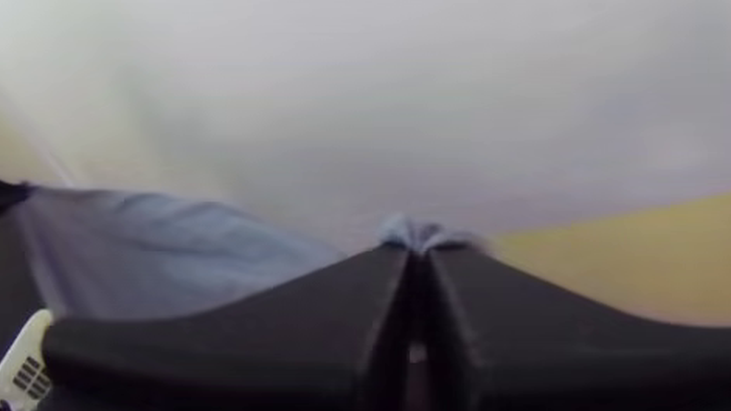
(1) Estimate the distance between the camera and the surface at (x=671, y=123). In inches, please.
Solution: 17.8 inches.
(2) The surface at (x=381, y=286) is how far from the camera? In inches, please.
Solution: 2.8 inches.
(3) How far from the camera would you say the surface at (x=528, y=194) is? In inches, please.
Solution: 23.1 inches.
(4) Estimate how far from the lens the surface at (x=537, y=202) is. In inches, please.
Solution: 23.3 inches.
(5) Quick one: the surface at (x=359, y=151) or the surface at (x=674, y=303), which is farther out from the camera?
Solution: The surface at (x=359, y=151).
